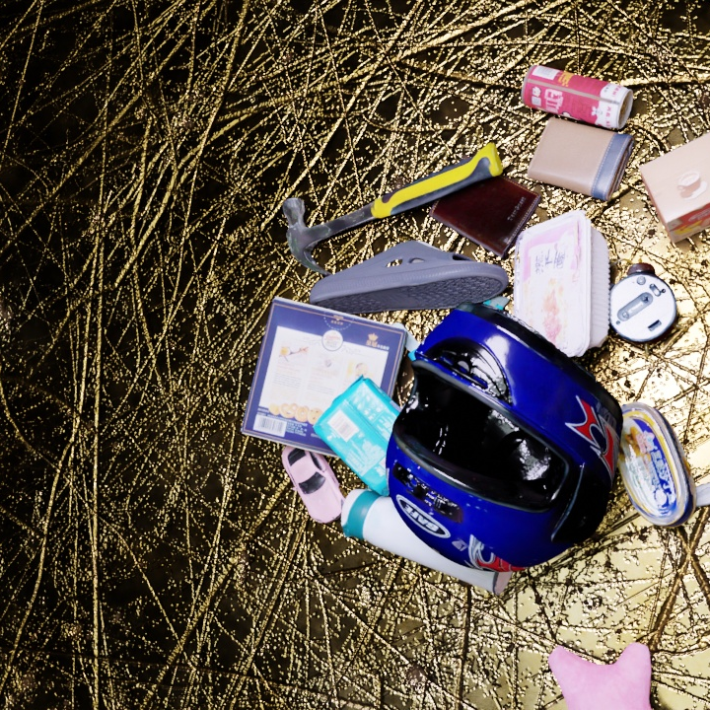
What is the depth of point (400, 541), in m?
1.085
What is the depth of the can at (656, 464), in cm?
104.8
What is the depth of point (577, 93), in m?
1.121
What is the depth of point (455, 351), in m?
1.149
